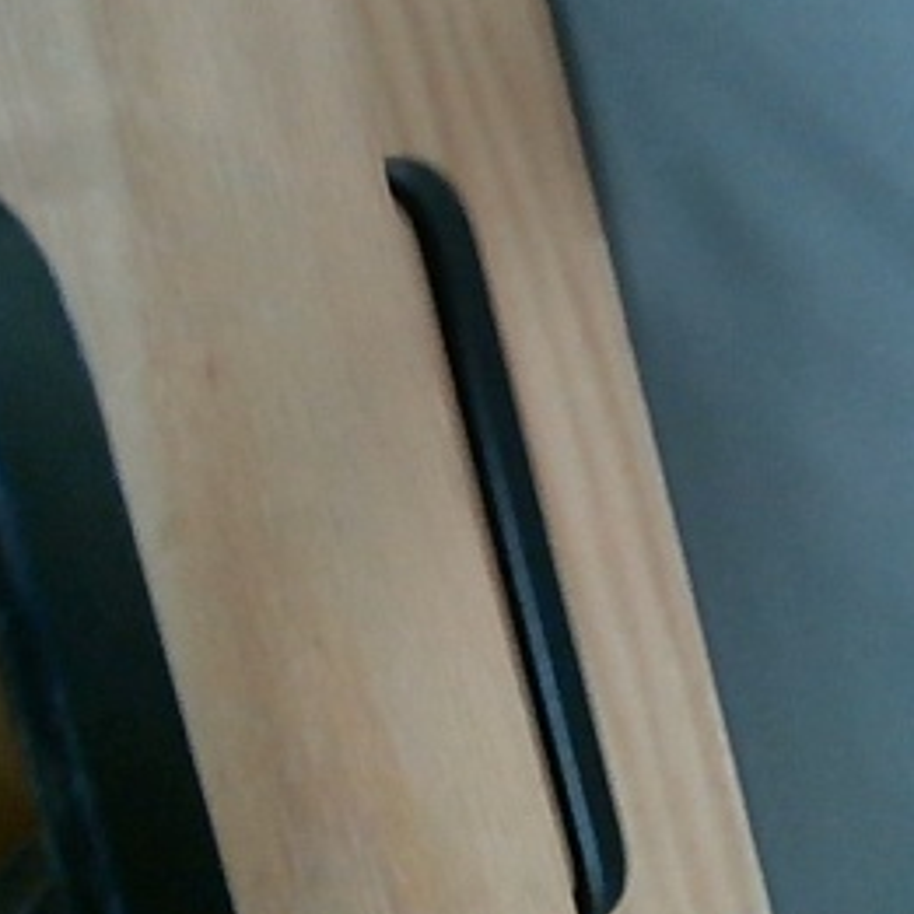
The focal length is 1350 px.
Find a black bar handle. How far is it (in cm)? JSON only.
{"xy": [421, 190], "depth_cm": 26.9}
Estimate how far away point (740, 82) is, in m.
0.372
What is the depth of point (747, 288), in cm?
38.1
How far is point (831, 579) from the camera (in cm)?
38.5
